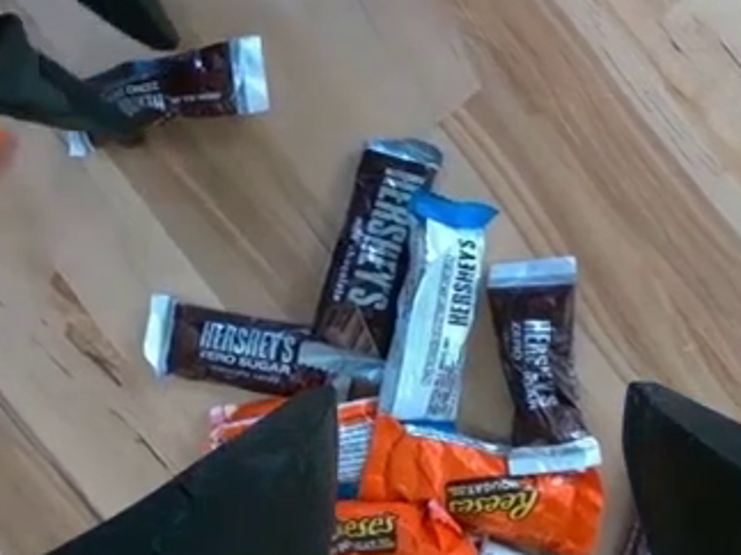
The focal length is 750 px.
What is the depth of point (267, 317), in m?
0.282
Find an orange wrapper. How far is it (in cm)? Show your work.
Location: (533, 507)
Edge pixels: (366, 465), (600, 512)
Apparent size = sqrt((600 - 366)^2 + (512 - 465)^2) = 239 px
Actual size ≈ 8.4 cm
Depth = focal length * actual size / apparent size = 750 * 8.4 / 239 = 26.4 cm
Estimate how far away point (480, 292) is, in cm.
27.3
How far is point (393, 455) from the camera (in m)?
0.256
